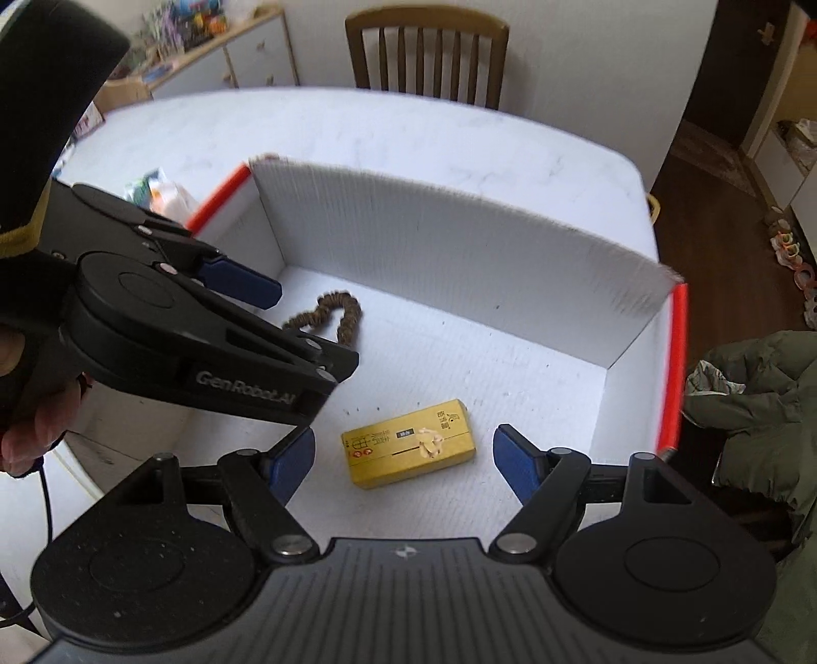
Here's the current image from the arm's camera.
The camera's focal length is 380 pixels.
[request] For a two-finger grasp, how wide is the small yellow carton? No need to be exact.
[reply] 0.03 metres
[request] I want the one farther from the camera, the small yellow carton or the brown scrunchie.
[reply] the brown scrunchie
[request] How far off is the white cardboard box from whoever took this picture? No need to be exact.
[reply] 0.22 metres
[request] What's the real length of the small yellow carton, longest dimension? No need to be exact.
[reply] 0.07 metres
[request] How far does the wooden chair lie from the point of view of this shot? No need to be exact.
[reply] 0.85 metres
